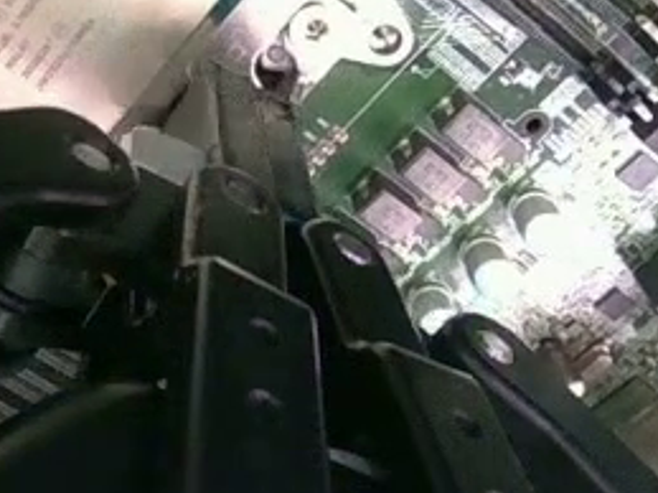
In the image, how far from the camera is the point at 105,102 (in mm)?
164

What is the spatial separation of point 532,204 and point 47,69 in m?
0.090

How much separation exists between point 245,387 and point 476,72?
108 millimetres

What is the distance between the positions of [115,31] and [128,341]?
0.224ft

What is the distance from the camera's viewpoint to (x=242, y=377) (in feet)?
0.281

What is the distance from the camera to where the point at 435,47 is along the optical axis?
174mm

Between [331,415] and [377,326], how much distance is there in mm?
12

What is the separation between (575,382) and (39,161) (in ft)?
0.462

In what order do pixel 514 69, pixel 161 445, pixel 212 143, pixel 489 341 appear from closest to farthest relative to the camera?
pixel 161 445
pixel 489 341
pixel 212 143
pixel 514 69

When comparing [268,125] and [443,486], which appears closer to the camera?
[443,486]

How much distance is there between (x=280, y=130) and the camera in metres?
0.154

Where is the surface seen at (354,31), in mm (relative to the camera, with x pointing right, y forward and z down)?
(4, 169, -36)

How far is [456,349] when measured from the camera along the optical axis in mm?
121

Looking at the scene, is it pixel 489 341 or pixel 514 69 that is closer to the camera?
pixel 489 341

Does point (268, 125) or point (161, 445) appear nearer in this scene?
point (161, 445)

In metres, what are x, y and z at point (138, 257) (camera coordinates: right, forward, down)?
(-0.022, 0.112, 0.001)

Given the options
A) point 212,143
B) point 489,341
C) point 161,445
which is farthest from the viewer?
point 212,143

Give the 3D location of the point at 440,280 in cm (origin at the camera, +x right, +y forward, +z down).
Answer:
(2.1, 20.1, 0.6)

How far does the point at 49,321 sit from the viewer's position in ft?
0.352

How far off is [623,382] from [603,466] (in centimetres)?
11.3

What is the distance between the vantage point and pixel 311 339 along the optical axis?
97mm

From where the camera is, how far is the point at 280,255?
0.121 m

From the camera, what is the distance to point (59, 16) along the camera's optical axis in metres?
0.154
